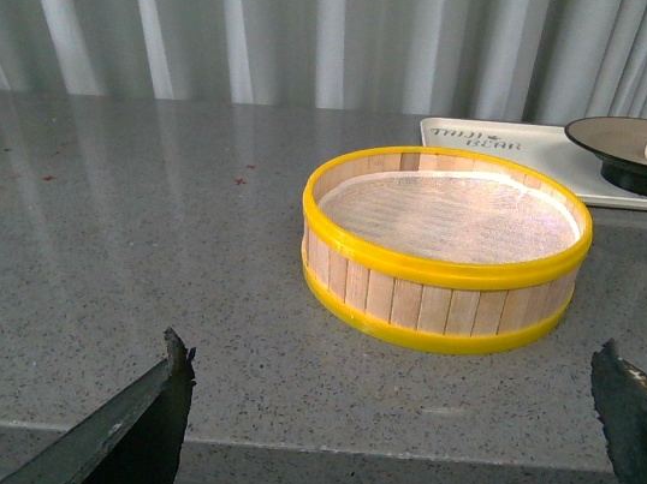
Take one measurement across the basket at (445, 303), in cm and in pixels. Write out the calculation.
Actual size ~ 18.9 cm
Edges: (303, 239), (580, 262)
Size in pixels = sqrt((580 - 303)**2 + (262 - 239)**2) = 278 px
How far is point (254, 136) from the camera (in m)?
0.684
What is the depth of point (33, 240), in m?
0.411
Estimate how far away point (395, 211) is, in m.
0.425
